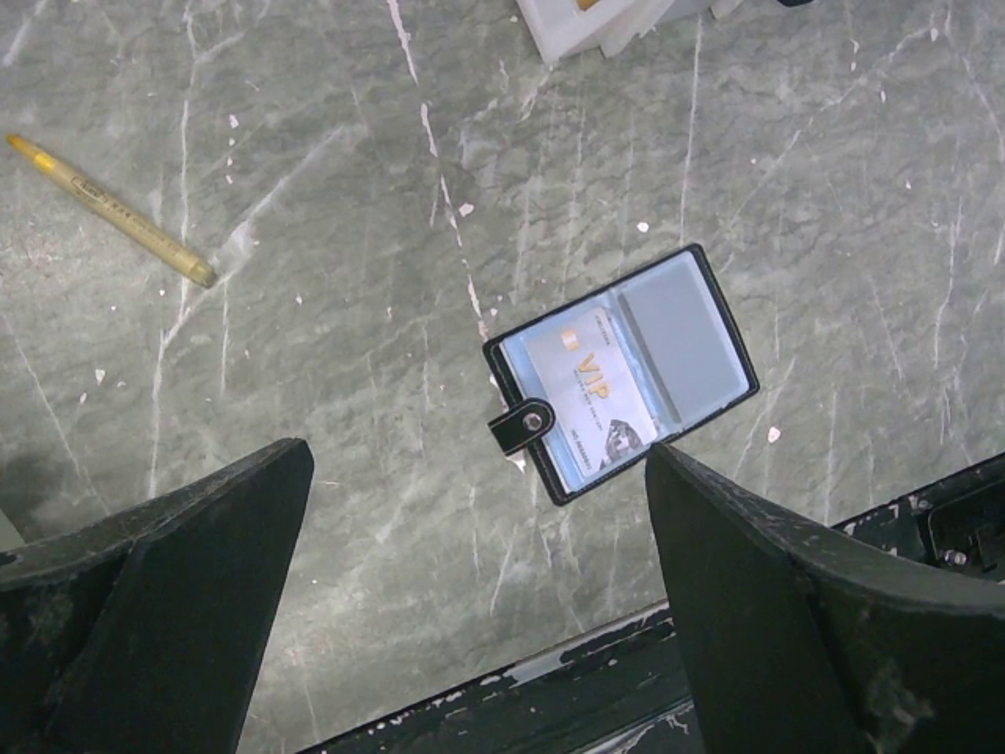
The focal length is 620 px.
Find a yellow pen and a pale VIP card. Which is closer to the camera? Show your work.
Yellow pen: pixel (60, 173), depth ≈ 28.8 cm
Pale VIP card: pixel (605, 423), depth ≈ 35.8 cm
Depths: 28.8 < 35.8
Answer: yellow pen
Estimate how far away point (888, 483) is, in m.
0.426
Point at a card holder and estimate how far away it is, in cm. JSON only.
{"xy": [636, 362], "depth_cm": 36.6}
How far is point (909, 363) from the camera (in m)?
0.436
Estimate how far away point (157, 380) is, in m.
0.302
